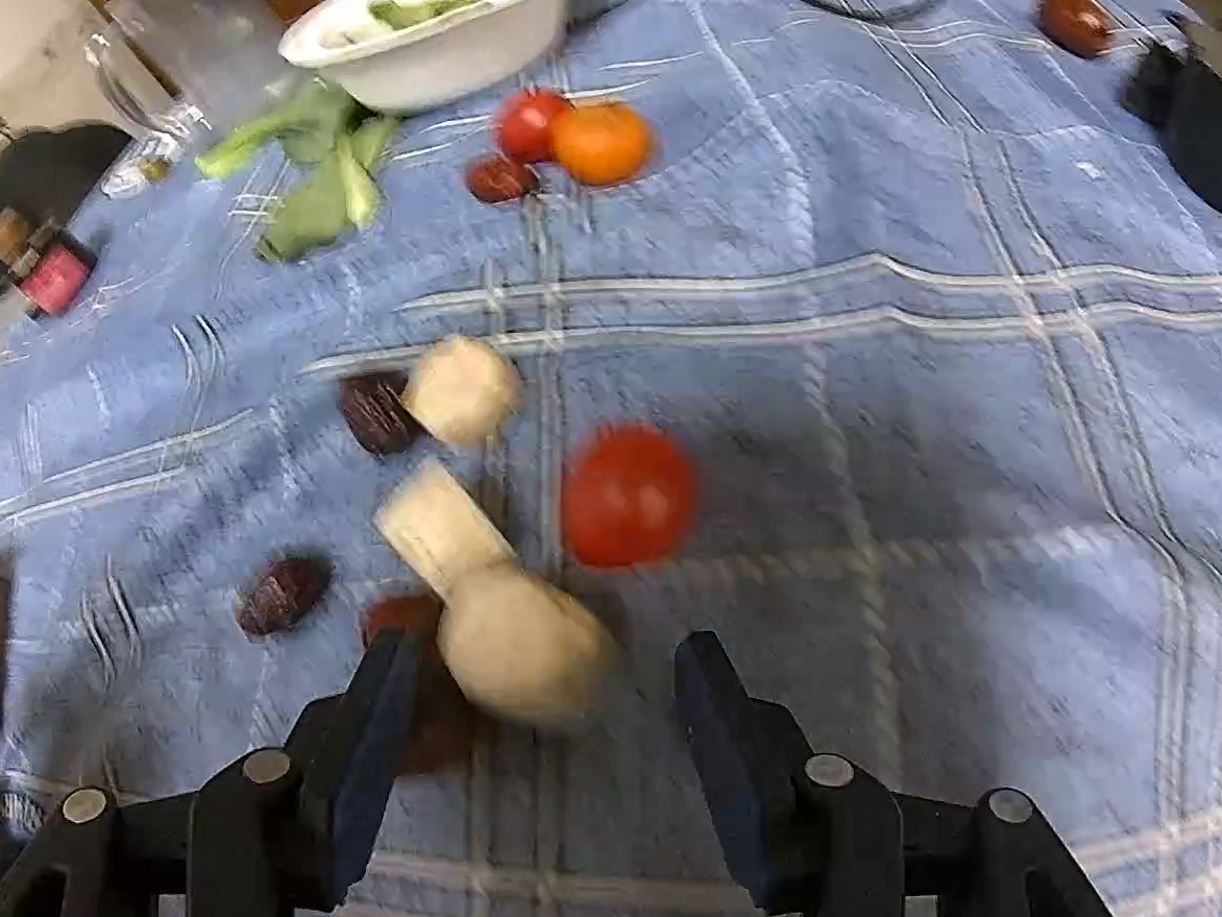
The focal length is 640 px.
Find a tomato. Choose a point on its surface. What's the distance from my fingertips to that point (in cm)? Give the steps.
Where the fingertips would meet: pixel (547, 654), depth ≈ 12.9 cm
Tomato: pixel (631, 489), depth ≈ 12.6 cm
Ahead = object depth − fingertip depth = 12.6 − 12.9 = -0.3 cm
Right of the fingertips ≈ 1.7 cm
Down from the fingertips ≈ -3.4 cm
Straight-line distance = √(ahead² + right² + down²) = √((-0.3)² + 1.7² + (-3.4)²) = 3.8 cm
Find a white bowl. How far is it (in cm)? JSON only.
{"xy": [450, 56], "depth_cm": 22.7}
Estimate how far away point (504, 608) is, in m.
0.12
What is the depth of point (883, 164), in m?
0.15
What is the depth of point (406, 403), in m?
0.17
